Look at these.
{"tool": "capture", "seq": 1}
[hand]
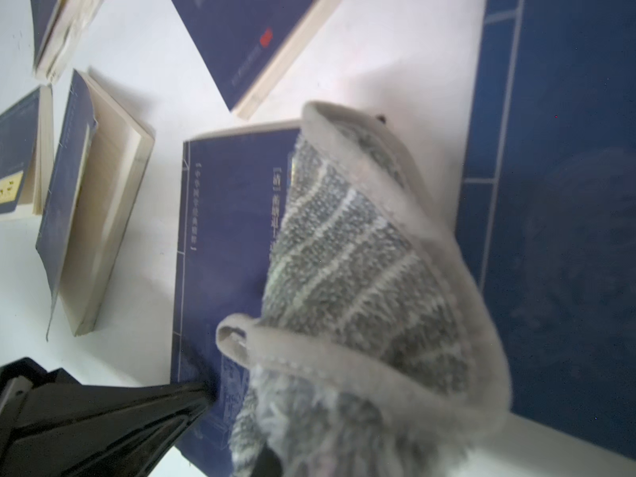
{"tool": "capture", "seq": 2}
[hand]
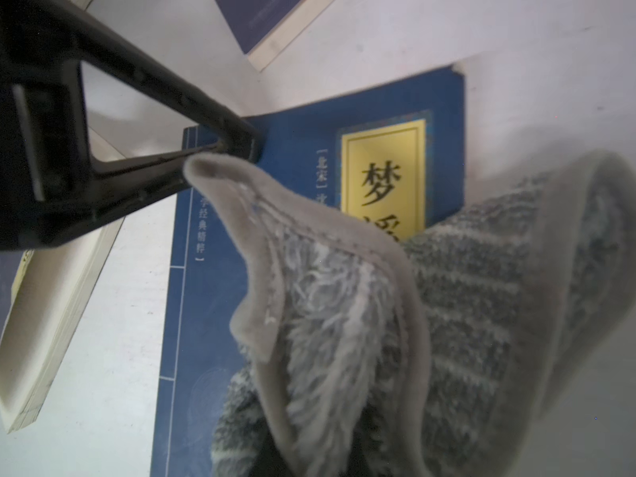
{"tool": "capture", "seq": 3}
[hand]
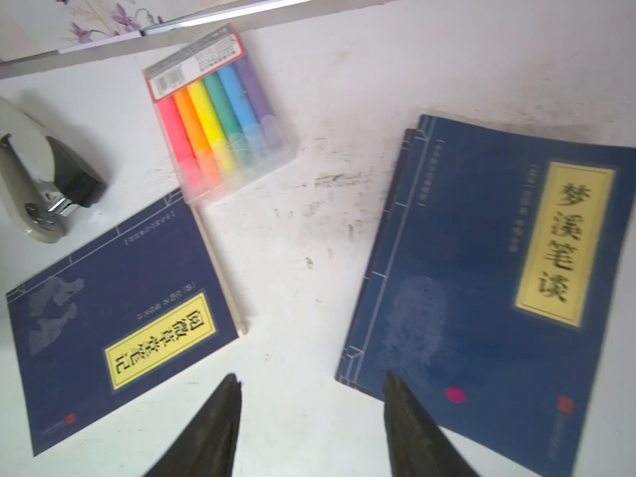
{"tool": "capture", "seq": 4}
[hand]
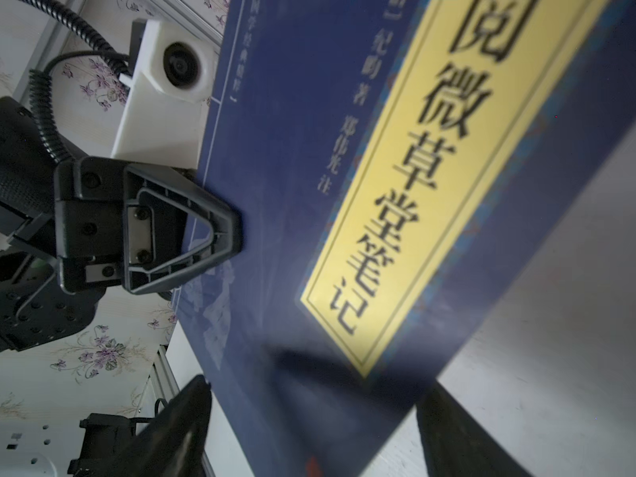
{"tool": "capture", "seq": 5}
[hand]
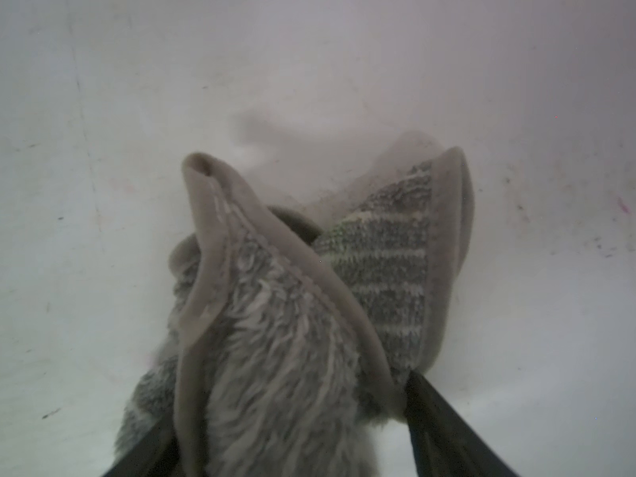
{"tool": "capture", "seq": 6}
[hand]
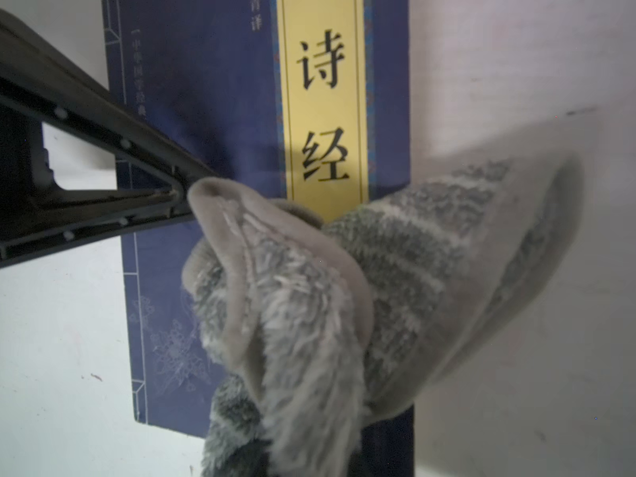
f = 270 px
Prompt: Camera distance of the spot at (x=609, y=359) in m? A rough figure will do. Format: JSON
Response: {"result_m": 0.08}

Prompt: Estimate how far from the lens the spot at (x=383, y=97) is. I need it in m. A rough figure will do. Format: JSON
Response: {"result_m": 0.09}

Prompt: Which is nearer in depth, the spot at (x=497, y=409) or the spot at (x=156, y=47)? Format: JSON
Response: {"result": "spot at (x=497, y=409)"}

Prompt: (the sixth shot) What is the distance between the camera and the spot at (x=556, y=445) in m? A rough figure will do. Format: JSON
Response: {"result_m": 0.09}

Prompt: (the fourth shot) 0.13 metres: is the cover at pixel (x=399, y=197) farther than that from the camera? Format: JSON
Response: {"result": false}

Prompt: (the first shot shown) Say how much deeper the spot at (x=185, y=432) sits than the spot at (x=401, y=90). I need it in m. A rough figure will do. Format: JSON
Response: {"result_m": 0.05}

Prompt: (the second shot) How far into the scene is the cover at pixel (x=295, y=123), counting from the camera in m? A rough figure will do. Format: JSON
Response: {"result_m": 0.12}

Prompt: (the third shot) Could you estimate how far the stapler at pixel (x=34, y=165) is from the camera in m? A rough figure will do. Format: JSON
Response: {"result_m": 0.22}

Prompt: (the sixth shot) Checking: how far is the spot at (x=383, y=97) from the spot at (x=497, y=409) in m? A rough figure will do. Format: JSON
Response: {"result_m": 0.10}

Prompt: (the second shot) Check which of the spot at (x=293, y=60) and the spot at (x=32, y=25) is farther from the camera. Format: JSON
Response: {"result": "spot at (x=293, y=60)"}

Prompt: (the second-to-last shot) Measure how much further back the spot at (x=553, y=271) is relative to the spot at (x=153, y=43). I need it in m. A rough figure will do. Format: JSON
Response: {"result_m": 0.03}

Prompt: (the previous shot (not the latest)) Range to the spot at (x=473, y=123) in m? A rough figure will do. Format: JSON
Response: {"result_m": 0.11}

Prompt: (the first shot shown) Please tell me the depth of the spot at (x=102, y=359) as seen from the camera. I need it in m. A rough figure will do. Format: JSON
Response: {"result_m": 0.23}

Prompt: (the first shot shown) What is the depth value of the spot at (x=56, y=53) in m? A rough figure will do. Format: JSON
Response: {"result_m": 0.24}

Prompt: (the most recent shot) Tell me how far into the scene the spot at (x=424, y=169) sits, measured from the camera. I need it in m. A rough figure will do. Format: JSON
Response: {"result_m": 0.09}

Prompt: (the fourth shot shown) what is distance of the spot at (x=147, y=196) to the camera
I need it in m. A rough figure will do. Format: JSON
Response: {"result_m": 0.14}

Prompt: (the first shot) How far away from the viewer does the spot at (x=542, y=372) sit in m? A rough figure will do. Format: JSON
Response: {"result_m": 0.09}

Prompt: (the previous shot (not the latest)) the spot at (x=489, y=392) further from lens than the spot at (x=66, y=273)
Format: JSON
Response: {"result": true}

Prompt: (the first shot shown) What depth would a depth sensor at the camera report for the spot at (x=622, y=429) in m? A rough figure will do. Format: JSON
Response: {"result_m": 0.08}

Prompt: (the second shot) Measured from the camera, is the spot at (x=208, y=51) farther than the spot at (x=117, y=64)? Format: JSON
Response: {"result": true}

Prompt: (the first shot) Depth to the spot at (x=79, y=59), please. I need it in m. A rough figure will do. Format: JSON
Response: {"result_m": 0.23}

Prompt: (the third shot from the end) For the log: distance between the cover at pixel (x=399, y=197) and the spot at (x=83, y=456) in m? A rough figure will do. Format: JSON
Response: {"result_m": 0.50}

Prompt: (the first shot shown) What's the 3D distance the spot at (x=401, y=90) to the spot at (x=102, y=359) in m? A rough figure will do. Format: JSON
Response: {"result_m": 0.30}

